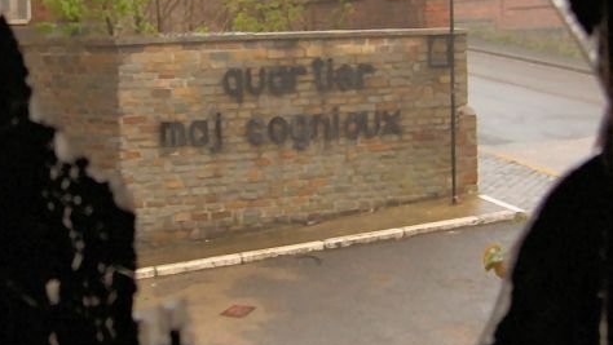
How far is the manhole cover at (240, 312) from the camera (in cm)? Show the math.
Endpoints: (222, 311), (253, 311)
Real span ≈ 21.6 cm
Span in the image = 253 - 222 = 31 px
Focal length ≈ 800 px
Distance from the camera = focal length · real span / span in the image = 800 · 21.6 / 31 = 557.4 cm
